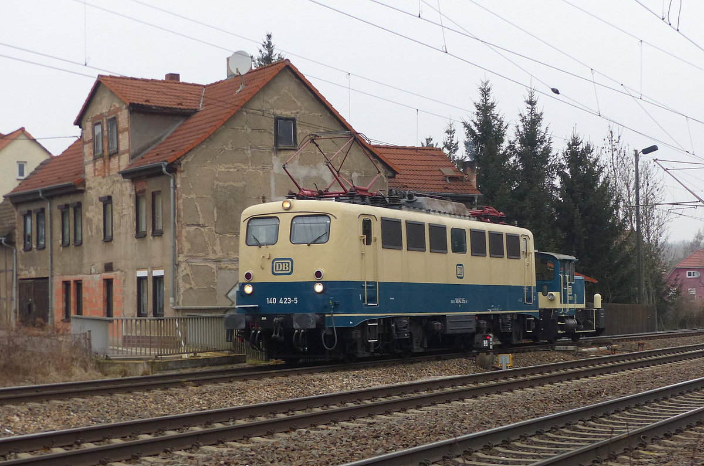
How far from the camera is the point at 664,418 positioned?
1184cm

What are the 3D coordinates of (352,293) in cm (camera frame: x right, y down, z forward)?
(2, 120, 1781)

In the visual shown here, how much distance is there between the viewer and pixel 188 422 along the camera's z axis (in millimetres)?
10797

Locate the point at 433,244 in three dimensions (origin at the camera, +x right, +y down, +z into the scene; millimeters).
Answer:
(1856, 261, 20469)

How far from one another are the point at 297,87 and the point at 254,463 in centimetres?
2124

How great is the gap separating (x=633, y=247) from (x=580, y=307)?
627 inches

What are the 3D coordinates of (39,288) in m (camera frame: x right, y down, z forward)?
(-11.87, 2.11, 34.03)

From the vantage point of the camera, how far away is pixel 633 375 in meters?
17.9

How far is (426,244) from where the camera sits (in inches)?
797

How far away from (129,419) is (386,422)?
3314 millimetres

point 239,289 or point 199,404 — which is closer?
point 199,404

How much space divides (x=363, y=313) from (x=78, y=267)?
53.6ft

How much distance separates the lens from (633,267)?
44.0 m

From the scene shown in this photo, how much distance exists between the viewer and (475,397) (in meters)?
14.0

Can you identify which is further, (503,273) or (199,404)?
(503,273)

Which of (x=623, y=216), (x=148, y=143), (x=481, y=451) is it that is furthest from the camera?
(x=623, y=216)

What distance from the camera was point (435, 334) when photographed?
2116cm

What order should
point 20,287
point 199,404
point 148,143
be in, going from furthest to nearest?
point 20,287, point 148,143, point 199,404

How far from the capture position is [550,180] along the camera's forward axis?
49.1 m

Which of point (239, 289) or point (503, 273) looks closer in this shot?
point (239, 289)

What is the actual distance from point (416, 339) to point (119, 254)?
1229 centimetres

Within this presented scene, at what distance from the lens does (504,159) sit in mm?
46750

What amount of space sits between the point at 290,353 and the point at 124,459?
10215 mm
